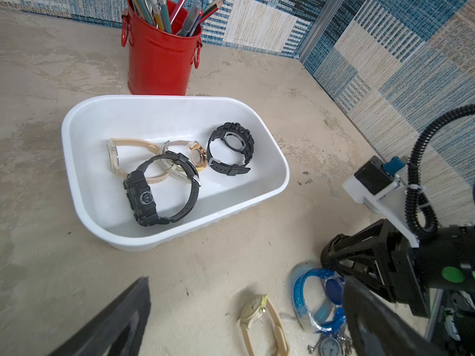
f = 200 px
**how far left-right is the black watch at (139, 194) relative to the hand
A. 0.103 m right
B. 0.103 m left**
B

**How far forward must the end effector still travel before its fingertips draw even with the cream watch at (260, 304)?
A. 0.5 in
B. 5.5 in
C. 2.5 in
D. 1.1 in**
C

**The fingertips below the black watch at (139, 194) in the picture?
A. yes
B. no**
A

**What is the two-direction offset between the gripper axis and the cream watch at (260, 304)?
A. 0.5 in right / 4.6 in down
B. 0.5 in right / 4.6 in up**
A

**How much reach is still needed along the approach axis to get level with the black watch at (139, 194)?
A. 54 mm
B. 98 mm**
B

